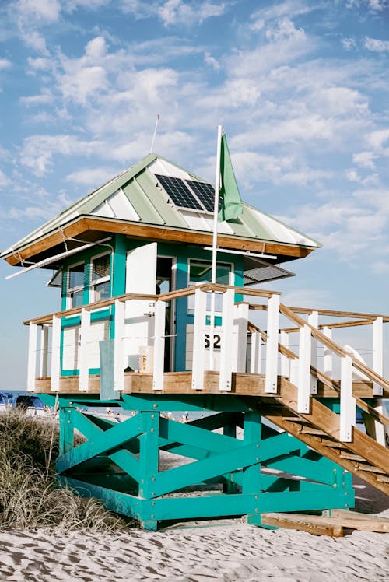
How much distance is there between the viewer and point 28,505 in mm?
8742

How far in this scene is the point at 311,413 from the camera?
9938mm

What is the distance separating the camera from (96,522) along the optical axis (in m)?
9.06

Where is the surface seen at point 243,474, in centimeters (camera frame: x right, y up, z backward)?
(74, -277, -1101)

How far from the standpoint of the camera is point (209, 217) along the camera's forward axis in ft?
42.4

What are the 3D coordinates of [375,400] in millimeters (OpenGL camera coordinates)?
(3085, -1864, -12406)

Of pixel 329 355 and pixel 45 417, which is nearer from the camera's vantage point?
pixel 329 355

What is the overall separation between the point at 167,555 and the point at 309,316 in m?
5.07

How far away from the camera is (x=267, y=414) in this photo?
35.3 feet

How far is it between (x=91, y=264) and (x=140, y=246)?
1323 millimetres

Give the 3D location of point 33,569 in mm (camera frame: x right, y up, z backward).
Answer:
(-1539, -2651, -6934)

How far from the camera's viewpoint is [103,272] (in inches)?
496

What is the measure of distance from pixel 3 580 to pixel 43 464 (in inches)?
309

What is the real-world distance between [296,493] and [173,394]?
9.22 ft

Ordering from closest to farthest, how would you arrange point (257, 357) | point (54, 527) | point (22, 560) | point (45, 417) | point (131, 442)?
point (22, 560), point (54, 527), point (257, 357), point (131, 442), point (45, 417)

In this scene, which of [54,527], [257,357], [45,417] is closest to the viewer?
[54,527]

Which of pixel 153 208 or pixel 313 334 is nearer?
pixel 313 334

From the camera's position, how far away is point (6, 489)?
912 centimetres

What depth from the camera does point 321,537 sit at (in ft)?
33.7

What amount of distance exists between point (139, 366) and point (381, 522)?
4.22m

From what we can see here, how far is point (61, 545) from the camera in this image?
7934 millimetres

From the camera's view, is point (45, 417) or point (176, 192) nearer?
point (176, 192)

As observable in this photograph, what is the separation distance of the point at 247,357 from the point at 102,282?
2.84 m
